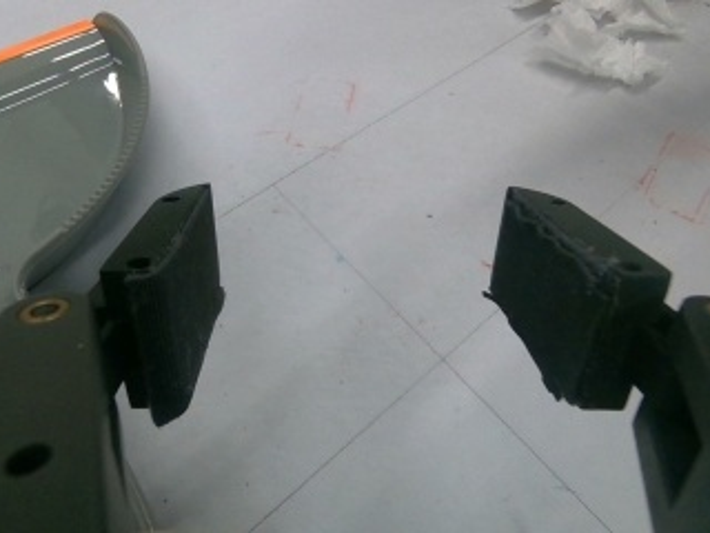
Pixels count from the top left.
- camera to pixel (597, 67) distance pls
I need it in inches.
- 9.3 in.
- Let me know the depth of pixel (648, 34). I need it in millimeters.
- 252 mm.
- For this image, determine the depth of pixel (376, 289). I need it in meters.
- 0.171 m.
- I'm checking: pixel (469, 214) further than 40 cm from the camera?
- No.
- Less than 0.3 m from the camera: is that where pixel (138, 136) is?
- Yes.
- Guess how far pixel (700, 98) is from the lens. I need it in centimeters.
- 22.9 cm.
